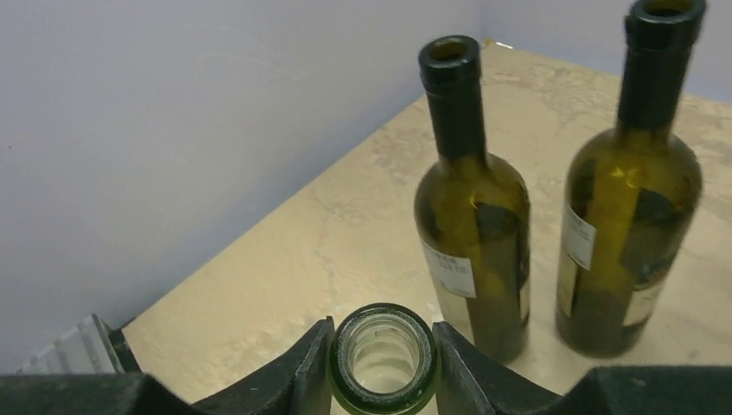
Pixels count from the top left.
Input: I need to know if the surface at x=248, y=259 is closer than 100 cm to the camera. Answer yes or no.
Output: Yes
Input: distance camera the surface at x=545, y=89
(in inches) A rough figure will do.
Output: About 25 in.
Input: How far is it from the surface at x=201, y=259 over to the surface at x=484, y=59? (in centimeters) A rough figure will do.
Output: They're about 54 cm apart.
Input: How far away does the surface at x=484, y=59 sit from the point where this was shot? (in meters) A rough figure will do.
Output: 0.72 m from the camera.
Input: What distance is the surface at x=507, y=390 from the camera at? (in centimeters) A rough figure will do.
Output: Approximately 8 cm.
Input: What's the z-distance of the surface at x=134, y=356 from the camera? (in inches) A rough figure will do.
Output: The surface at x=134, y=356 sits about 20 in away.
